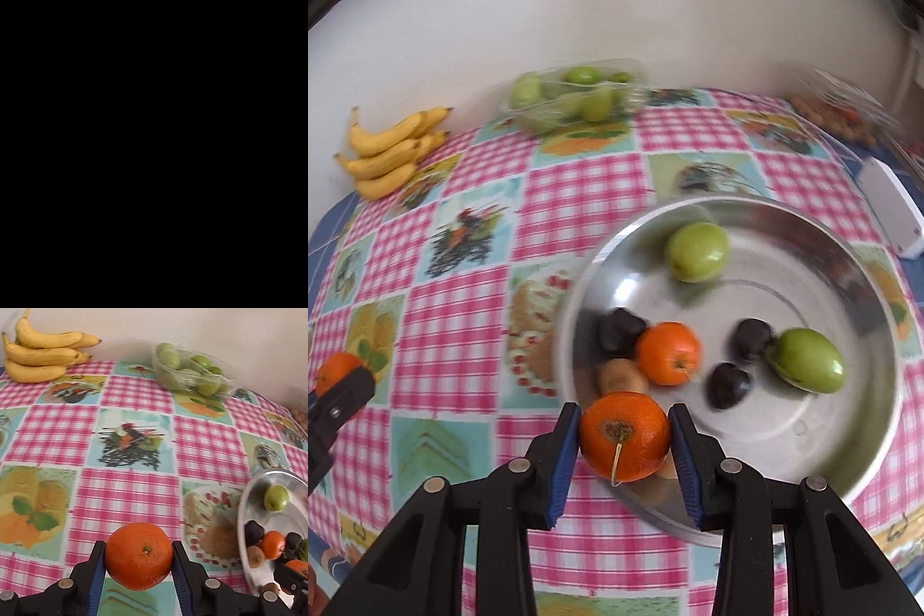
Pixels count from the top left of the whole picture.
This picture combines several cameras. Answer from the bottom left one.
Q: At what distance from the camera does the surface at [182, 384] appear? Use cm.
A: around 36 cm
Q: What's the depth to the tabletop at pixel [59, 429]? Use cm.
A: around 27 cm
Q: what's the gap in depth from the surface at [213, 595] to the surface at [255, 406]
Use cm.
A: around 38 cm
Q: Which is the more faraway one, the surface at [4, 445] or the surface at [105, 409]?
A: the surface at [105, 409]
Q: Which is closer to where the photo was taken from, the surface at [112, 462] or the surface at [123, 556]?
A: the surface at [123, 556]
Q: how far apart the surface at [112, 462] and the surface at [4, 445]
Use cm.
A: around 18 cm
